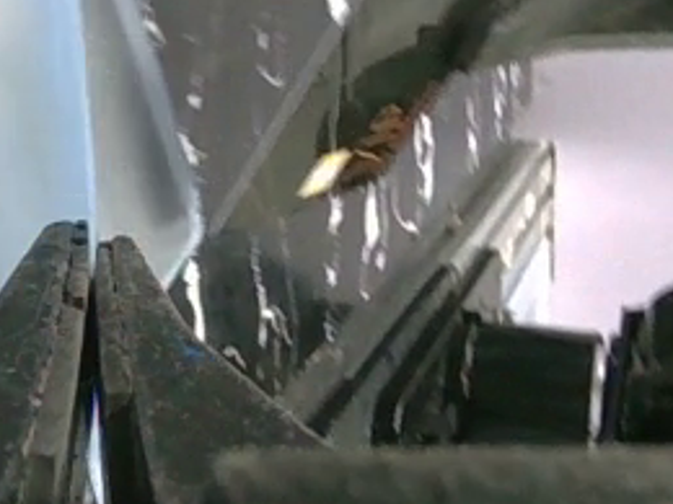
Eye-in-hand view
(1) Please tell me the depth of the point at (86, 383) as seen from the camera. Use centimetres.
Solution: Looks like 10.1cm.
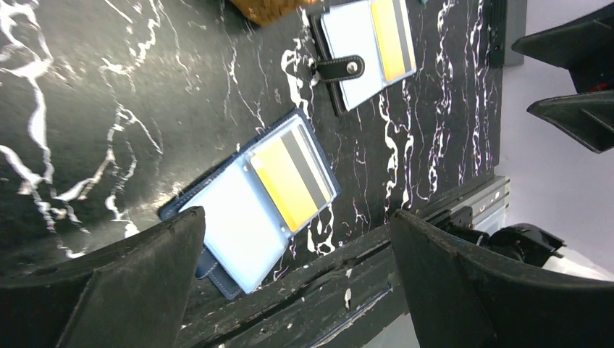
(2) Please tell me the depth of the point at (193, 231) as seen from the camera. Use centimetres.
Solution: Looks like 13.4cm.
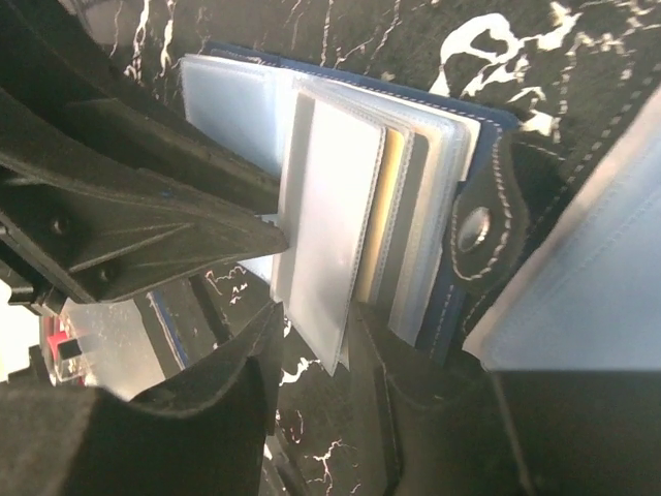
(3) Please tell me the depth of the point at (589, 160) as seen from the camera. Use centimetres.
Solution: Looks like 10.2cm.
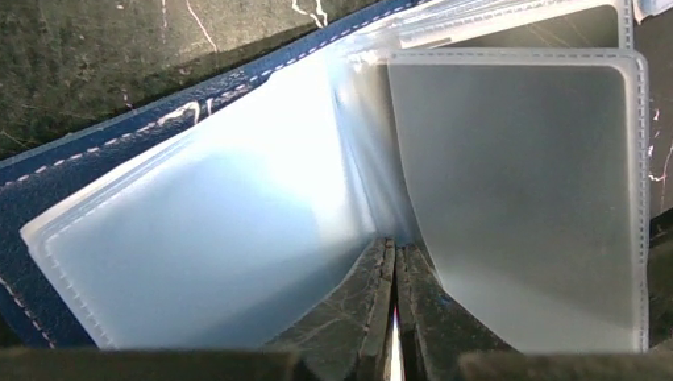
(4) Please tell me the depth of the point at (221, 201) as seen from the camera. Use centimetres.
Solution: Looks like 11.2cm.
